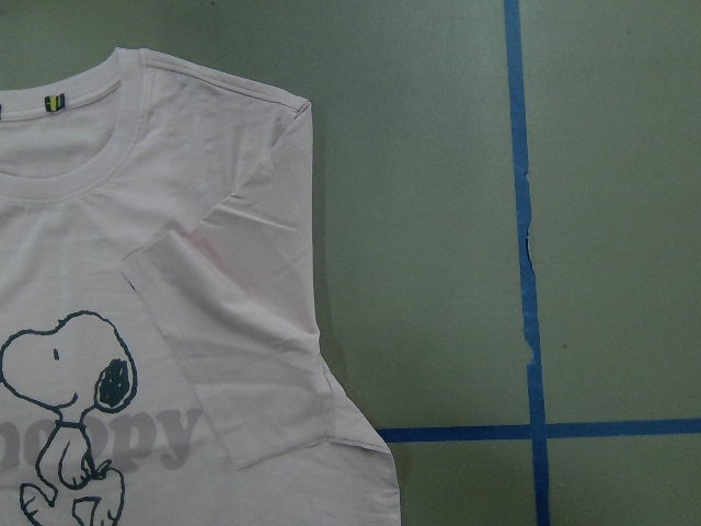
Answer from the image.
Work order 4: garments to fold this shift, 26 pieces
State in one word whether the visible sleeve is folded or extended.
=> Folded
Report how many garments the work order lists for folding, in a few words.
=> 26 pieces
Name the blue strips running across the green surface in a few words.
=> Blue adhesive tape
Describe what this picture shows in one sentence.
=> A pale pink Snoopy T-shirt lies on a green surface marked with crossing strips of blue tape, with its visible sleeve folded over the front.
Need depth of the folded sleeve located at (x=241, y=352) from the camera. Tell me briefly.
=> That's 36.7 cm.
